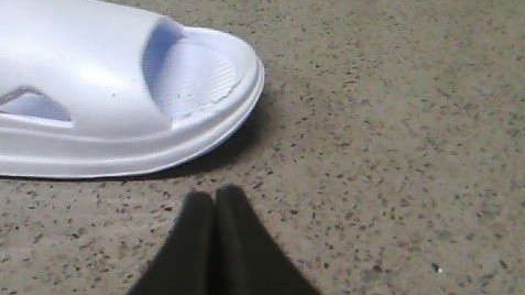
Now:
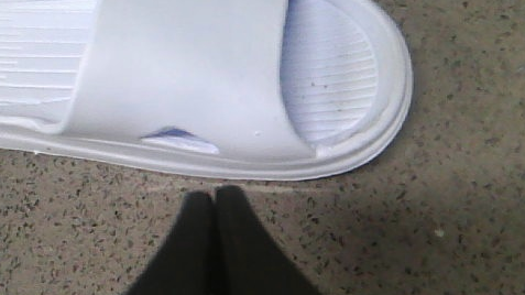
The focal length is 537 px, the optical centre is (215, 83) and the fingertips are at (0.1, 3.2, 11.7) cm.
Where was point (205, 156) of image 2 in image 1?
[58, 135]
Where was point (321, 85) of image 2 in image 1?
[186, 95]
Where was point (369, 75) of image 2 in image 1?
[228, 79]
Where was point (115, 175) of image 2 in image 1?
out of view
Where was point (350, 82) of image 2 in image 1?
[211, 88]
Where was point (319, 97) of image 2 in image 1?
[183, 102]
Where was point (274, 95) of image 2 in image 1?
[135, 68]
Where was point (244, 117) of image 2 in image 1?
[103, 80]
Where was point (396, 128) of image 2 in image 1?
[250, 106]
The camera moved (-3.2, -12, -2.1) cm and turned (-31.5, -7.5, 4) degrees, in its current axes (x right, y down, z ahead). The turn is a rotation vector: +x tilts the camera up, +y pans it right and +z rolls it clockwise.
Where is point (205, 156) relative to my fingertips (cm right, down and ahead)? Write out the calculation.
In image 1: (58, 135)
Lens distortion: small
Without the rotation = (58, 135) rotated by (31.5, 7.5, -4) degrees = (115, -166)
Shift in y = -166 - 156 = -322 px
Pixels from centre = -166 - 83 = -249 px
Depth = (focal length × move down - pixels from centre × move ahead) / shift = (537 × (-12) - (-249) × (-2.1)) / (-322) = (-6444 - 522.9) / (-322) = -6966.9 / (-322) = 21.6 cm
Right of the camera = (x - centre x) × depth / focal length = (205 - 215) × 21.6 / 537 = -0.4 cm
Down from the camera = (y - centre y) × depth / focal length = (156 - 83) × 21.6 / 537 = 2.9 cm
From the fingertips = (right, down, depth) - fingertips = (-0.4, 2.9, 21.6) - (0.1, 3.2, 11.7) = (-0.5, -0.3, 9.9) cm
Is that point where the fingertips would close? no
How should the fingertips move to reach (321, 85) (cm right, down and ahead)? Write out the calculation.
In image 1: (186, 95)
Lens distortion: small
Without the rotation = (186, 95) rotated by (31.5, 7.5, -4) degrees = (249, -231)
Shift in y = -231 - 85 = -316 px
Pixels from centre = -231 - 83 = -314 px
Depth = (focal length × move down - pixels from centre × move ahead) / shift = (537 × (-12) - (-314) × (-2.1)) / (-316) = (-6444 - 659.4) / (-316) = -7103.4 / (-316) = 22.5 cm
Right of the camera = (x - centre x) × depth / focal length = (321 - 215) × 22.5 / 537 = 4.4 cm
Down from the camera = (y - centre y) × depth / focal length = (85 - 83) × 22.5 / 537 = 0.1 cm
From the fingertips = (right, down, depth) - fingertips = (4.4, 0.1, 22.5) - (0.1, 3.2, 11.7) = (4.3, -3.1, 10.8) cm
Is that point where the fingertips would close? no
